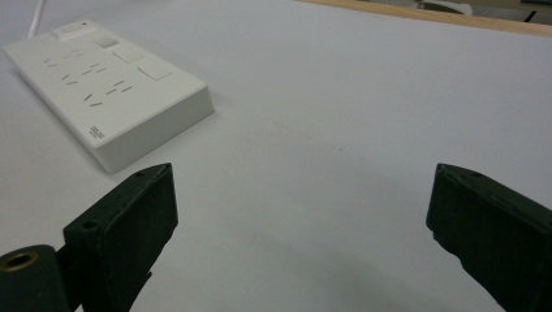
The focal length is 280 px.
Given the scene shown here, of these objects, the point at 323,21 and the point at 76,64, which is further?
the point at 323,21

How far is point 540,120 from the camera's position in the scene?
194 mm

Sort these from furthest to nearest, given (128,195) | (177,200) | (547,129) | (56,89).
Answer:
(56,89)
(547,129)
(177,200)
(128,195)

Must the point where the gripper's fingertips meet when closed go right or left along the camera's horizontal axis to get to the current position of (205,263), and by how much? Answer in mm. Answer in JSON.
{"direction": "left", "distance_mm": 43}

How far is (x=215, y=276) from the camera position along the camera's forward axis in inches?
5.16

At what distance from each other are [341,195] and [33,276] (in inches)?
5.31

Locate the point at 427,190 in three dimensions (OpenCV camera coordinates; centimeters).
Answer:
(8.5, 2.0, 15.8)

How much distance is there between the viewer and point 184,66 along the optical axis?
272mm

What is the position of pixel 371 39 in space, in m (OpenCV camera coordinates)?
(0.099, -0.120, 0.291)

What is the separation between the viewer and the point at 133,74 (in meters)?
0.217

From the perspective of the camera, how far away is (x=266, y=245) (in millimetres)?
141

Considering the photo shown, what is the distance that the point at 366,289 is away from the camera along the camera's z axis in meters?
0.124

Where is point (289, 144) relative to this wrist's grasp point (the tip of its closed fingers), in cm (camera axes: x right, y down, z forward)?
(0.1, -1.4, 7.7)

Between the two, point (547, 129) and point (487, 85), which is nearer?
point (547, 129)

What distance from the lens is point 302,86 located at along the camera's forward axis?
0.238m

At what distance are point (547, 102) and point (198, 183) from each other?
10.05 inches

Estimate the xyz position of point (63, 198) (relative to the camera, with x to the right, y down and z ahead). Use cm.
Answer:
(-12.7, 2.6, 16.8)

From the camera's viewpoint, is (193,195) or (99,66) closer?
(193,195)

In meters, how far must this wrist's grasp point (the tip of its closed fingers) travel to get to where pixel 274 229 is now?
0.048

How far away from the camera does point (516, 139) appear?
0.182m

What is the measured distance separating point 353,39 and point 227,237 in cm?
24.4

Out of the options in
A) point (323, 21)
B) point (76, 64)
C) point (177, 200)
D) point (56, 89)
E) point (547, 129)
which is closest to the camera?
point (177, 200)

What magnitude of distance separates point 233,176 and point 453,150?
0.458ft

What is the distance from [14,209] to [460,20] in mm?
478

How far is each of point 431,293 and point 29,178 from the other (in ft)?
0.779

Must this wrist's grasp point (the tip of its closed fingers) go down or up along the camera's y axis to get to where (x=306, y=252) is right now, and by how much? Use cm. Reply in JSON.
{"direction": "down", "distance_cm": 4.1}

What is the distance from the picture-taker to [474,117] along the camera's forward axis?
0.199 m
